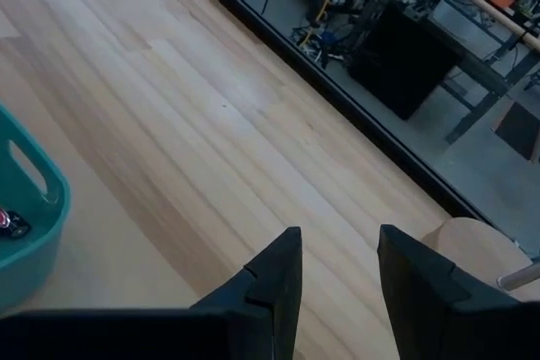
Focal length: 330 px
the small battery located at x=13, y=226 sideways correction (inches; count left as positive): 6.5
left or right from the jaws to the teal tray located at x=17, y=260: left
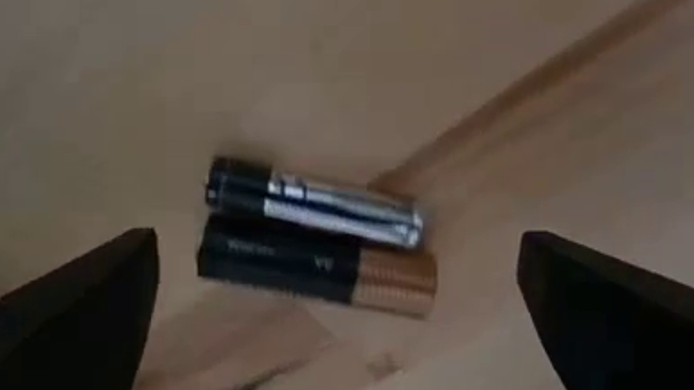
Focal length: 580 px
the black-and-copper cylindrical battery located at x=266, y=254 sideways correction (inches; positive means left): 0.5
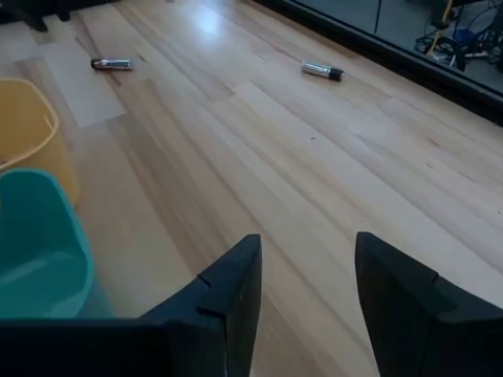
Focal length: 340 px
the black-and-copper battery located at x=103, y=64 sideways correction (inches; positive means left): 7.4
